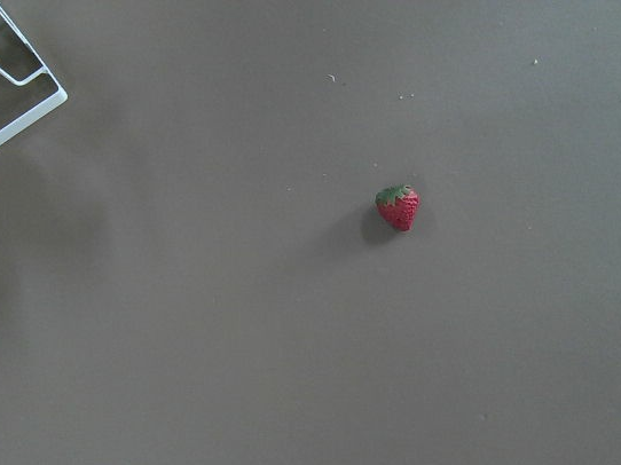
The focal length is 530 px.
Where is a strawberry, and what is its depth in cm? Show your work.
Pixel: (399, 203)
Opposite edges: (384, 189), (413, 218)
Apparent size = √((413 − 384)² + (218 − 189)²) = 41 px
True size ≈ 3.2 cm
Distance from the camera = focal length × true size ÷ apparent size = 530 × 3.2 ÷ 41 = 41.4 cm
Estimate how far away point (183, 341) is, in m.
0.417
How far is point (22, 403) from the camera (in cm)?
40.9
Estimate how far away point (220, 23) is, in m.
0.461
